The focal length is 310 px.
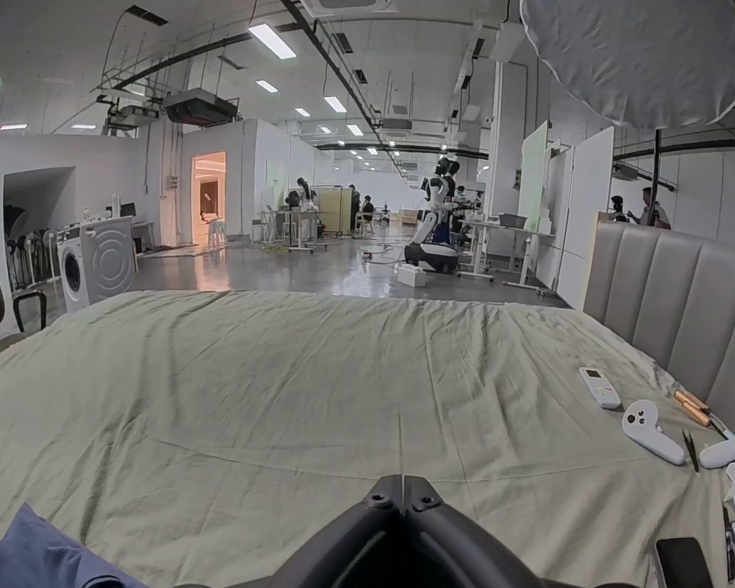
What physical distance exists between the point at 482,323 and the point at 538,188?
351.3cm

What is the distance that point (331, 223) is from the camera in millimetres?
7301

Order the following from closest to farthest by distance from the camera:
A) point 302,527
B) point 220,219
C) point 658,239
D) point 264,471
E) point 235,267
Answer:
1. point 302,527
2. point 264,471
3. point 658,239
4. point 235,267
5. point 220,219

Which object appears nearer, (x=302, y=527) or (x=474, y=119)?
(x=302, y=527)

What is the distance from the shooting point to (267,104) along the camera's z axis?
6.90 metres

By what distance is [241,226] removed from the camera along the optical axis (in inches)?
275.41

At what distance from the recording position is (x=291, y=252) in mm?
5641

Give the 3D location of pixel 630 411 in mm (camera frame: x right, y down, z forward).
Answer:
(427, 178, 362)

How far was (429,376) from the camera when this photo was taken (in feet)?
1.78

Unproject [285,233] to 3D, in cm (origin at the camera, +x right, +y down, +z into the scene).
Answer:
(-177.1, -132.3, 661.0)

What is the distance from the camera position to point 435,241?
4254 millimetres

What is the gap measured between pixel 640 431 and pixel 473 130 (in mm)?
7718

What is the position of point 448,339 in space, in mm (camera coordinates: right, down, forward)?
(190, 104, 712)

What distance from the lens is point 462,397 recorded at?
0.48m

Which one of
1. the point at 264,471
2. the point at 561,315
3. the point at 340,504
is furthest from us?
the point at 561,315

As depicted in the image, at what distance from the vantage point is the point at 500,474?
308 millimetres

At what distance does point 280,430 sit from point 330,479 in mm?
114

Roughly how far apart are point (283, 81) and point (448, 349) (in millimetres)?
8095

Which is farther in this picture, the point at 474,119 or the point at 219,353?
the point at 474,119

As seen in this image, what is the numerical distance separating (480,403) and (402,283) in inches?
119.95

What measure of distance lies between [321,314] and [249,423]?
1.575 feet

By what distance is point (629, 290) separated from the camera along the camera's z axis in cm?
69.5
